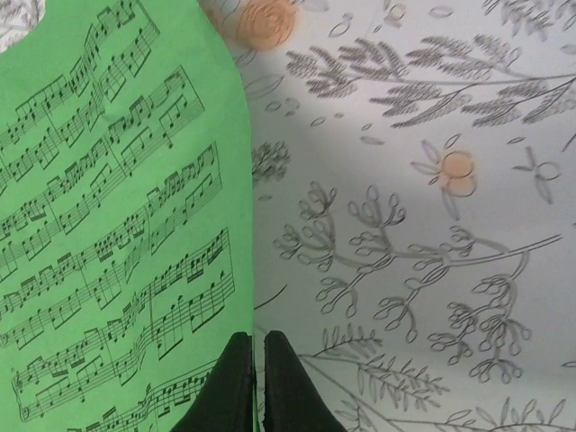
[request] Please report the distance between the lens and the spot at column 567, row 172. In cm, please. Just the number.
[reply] 14.3
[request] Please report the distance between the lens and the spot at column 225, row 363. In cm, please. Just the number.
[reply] 7.4
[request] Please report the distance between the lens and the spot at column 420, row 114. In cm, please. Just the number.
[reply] 15.6
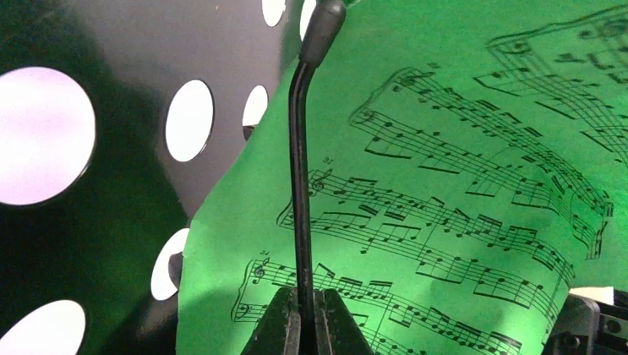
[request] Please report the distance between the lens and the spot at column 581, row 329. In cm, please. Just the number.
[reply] 17.1
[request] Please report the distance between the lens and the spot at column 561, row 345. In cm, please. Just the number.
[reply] 17.4
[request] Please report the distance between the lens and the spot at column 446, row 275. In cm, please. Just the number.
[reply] 13.9
